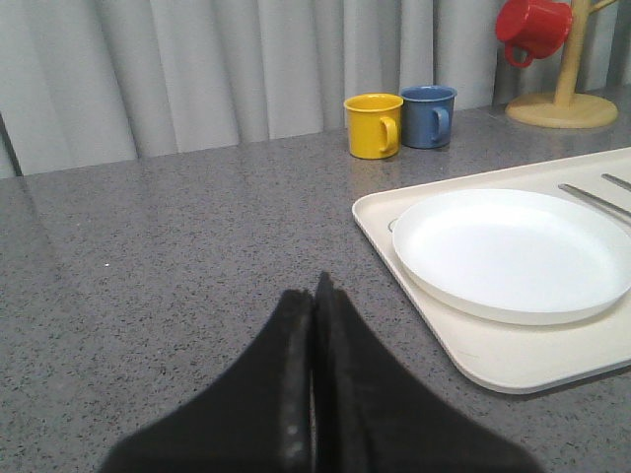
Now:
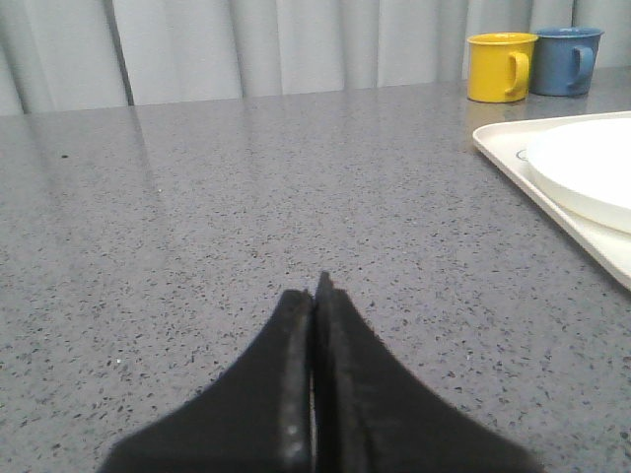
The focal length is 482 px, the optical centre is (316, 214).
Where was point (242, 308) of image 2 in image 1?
hidden
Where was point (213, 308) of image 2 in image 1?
hidden
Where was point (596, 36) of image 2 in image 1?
[451, 99]
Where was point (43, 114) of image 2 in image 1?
out of view
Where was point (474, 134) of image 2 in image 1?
[353, 208]
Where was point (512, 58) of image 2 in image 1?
[382, 123]
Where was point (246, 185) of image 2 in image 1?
[150, 282]
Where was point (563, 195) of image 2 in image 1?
[420, 281]
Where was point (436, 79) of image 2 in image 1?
[322, 129]
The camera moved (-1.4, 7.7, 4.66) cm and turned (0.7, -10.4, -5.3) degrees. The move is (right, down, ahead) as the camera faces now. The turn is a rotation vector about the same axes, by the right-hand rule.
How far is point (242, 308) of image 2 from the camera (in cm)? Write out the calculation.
Match in image 1: hidden, so can't triangulate
Depth by eye ~ 24.5 cm
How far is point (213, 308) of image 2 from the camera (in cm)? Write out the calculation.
Match in image 1: hidden, so can't triangulate
Depth by eye ~ 24.7 cm
